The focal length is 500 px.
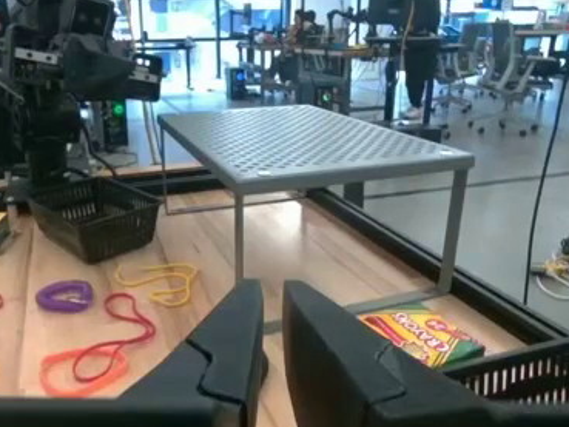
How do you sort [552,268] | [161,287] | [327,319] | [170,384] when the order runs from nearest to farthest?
[170,384], [327,319], [161,287], [552,268]

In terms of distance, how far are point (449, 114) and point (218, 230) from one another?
4.95 meters

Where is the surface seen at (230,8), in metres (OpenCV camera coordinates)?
(-0.511, -1.909, 4.622)

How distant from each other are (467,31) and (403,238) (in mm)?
4890

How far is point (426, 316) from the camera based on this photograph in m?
0.40

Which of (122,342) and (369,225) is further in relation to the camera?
(369,225)

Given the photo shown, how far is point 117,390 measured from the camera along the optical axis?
1.129 feet

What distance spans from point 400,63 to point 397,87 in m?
0.23

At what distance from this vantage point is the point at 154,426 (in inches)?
1.31

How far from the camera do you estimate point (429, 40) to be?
4.04 meters

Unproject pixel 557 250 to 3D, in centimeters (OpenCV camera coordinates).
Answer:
(135.6, 18.6, 264.7)

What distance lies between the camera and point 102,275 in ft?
1.66

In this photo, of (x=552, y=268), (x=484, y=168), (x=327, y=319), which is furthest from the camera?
(x=484, y=168)

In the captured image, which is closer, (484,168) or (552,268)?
(552,268)

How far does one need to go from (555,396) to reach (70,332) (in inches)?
14.28

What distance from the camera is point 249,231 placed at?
0.63 meters

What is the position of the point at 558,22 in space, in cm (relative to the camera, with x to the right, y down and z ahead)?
(250.1, -175.6, 484.9)

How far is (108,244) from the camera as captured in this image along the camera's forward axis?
538 mm

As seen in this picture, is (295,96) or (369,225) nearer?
(369,225)

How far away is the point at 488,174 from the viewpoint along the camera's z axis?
3776 mm

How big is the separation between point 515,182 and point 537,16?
203.3cm

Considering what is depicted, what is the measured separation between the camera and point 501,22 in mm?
4818

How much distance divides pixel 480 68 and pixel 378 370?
540.7 cm
